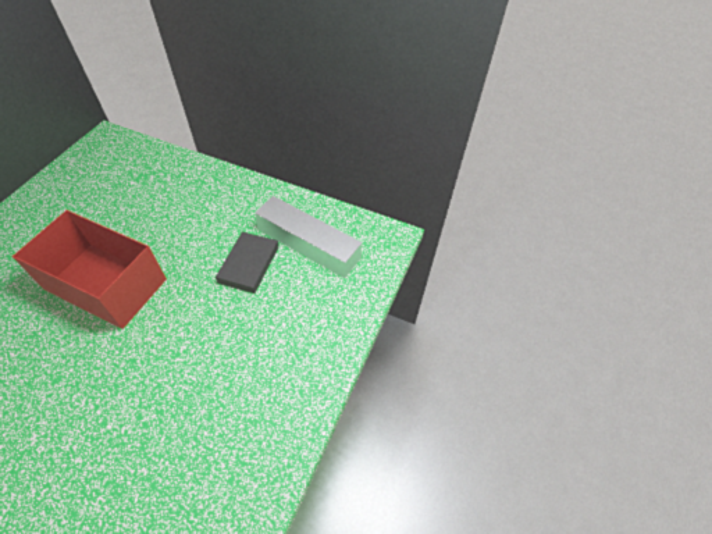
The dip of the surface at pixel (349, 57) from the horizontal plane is 90°.
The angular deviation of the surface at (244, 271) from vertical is 90°.
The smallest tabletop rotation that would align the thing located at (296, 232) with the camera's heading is 60°.
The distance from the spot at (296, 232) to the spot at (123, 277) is 0.304 m.
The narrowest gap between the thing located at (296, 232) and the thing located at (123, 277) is 0.198 m.
